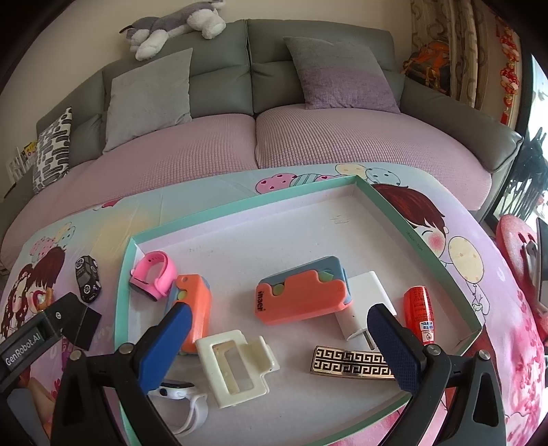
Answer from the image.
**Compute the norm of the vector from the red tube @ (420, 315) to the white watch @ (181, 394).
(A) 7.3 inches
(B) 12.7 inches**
A

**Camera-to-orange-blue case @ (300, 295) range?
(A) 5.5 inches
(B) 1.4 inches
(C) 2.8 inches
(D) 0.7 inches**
A

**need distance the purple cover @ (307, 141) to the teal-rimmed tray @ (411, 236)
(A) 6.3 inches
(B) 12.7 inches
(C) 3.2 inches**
B

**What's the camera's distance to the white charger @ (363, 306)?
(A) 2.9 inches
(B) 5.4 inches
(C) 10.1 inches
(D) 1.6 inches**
B

